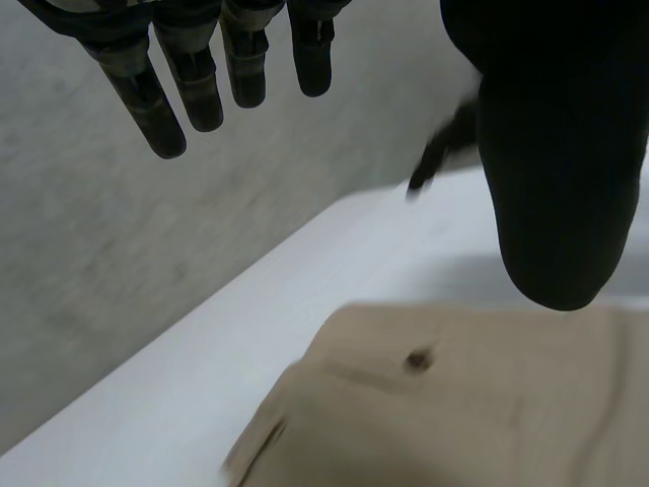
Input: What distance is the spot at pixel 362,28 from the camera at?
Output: approx. 1067 millimeters
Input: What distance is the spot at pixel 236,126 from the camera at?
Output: approx. 786 millimeters
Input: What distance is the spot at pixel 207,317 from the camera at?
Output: approx. 641 millimeters
